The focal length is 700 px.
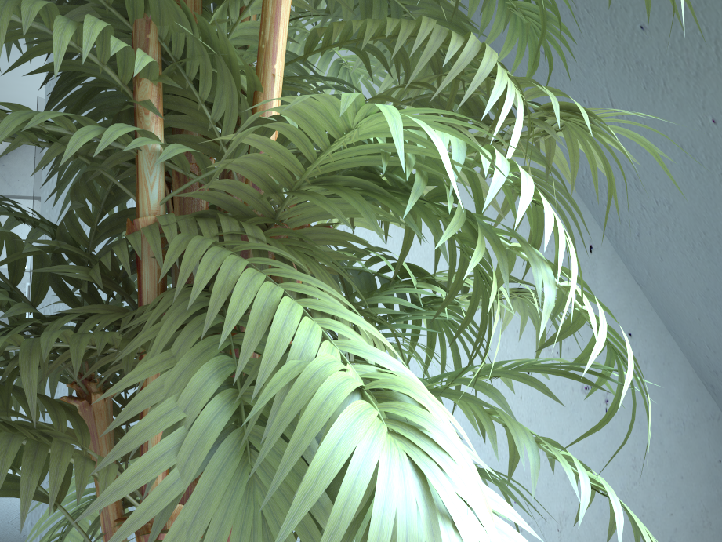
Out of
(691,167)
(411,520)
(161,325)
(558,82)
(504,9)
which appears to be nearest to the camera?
(411,520)

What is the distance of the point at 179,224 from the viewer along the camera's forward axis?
21.0 inches

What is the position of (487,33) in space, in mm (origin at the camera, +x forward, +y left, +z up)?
(1782, -323, 604)

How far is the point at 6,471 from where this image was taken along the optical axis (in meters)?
0.39

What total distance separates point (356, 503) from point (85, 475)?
0.24 metres

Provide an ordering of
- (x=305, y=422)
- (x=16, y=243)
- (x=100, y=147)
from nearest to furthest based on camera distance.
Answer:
(x=305, y=422) < (x=100, y=147) < (x=16, y=243)

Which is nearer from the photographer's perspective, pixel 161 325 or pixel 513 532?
pixel 513 532

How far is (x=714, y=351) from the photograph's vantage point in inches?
70.7

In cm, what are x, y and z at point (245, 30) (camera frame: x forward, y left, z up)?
(66, 11, 23)

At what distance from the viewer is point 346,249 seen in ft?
2.35

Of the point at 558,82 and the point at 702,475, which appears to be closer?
the point at 558,82

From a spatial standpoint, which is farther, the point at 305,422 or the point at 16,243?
the point at 16,243

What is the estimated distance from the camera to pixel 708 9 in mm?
1204

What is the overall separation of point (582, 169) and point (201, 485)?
1.63 metres

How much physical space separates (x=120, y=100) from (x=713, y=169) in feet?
3.87

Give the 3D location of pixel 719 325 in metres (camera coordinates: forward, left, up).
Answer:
(1.71, -0.87, -0.13)

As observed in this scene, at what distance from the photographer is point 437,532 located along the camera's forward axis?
29 centimetres

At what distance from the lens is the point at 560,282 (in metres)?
0.63

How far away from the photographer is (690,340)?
186cm

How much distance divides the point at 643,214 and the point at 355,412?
61.0 inches

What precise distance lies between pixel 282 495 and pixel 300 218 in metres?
0.28

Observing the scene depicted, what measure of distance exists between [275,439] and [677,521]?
74.8 inches

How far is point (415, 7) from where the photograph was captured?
78 cm
